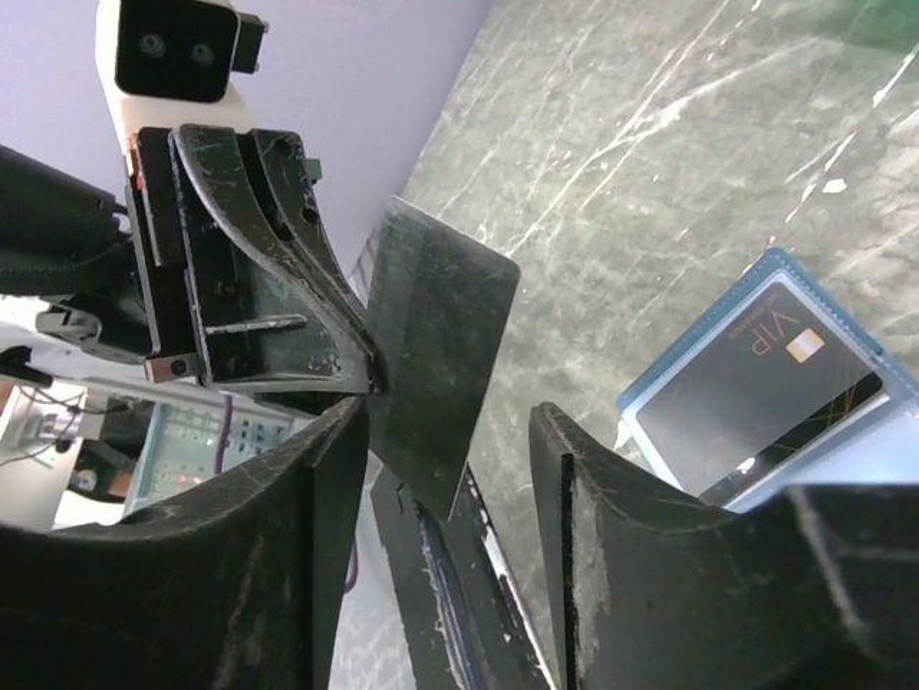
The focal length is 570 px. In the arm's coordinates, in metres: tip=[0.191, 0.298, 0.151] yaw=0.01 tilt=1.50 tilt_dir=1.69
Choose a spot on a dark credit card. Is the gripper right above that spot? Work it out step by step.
Dark credit card: at (777, 380)
Spot straight below the gripper: (471, 408)
Gap right in the image ≈ 0.021 m
Gap up in the image ≈ 0.035 m
Image right, in the arm's axes = (cos(yaw), sin(yaw)) = (cos(0.01), sin(0.01)) = (1.000, 0.010)
Image up, in the arm's axes = (-sin(yaw), cos(yaw)) = (-0.010, 1.000)
Move = gap right × image right + gap up × image up = 0.021 × (1.000, 0.010) + 0.035 × (-0.010, 1.000) = (0.021, 0.035) m
Target = tip + move = (0.191, 0.298) + (0.021, 0.035) = (0.212, 0.333) m
Distance to move = √(0.021² + 0.035²) = 0.041 m
Lined up (within 0.02 m)? 0.041 ≥ 0.02, so no
